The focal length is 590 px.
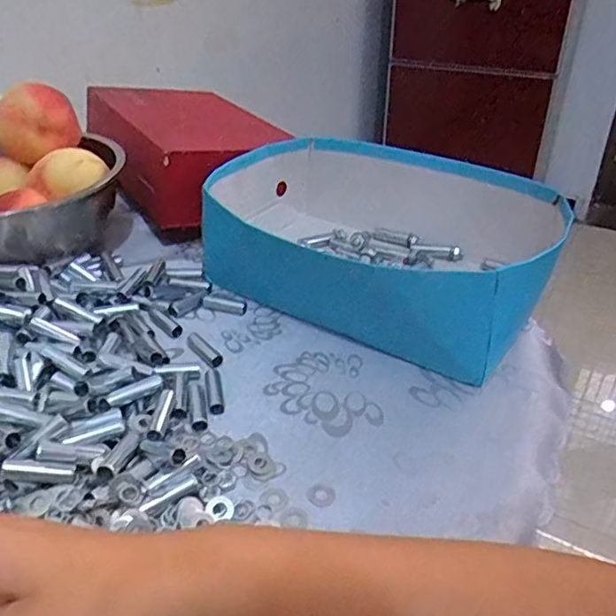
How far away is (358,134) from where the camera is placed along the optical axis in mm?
2259

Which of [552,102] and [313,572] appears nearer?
[313,572]

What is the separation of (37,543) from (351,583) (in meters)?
0.124

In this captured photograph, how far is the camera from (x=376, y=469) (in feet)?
1.244

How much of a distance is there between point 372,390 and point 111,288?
0.257 meters

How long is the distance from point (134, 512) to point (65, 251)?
30.4 centimetres

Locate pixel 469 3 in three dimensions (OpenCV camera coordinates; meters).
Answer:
(0.450, -0.847, 1.637)

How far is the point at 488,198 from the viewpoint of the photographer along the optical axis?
577mm

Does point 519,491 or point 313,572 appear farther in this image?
point 519,491

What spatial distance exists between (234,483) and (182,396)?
8.6cm

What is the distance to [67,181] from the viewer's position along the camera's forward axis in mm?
572

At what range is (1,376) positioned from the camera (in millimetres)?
387

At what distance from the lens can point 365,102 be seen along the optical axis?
6.982 ft

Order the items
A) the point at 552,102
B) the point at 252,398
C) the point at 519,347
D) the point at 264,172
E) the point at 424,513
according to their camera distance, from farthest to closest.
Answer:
the point at 552,102
the point at 264,172
the point at 519,347
the point at 252,398
the point at 424,513

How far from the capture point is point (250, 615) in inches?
9.15

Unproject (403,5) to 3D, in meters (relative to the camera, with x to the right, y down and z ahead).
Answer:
(0.304, -0.967, 1.880)

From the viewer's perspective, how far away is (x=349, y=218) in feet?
2.137

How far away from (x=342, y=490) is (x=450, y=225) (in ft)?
1.124

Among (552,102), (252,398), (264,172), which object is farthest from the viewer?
(552,102)

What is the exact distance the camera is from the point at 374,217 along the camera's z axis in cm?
63.9

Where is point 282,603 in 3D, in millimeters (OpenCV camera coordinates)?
(-10, 118, 235)

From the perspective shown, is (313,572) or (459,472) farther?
(459,472)

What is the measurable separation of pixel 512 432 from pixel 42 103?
1.720 feet
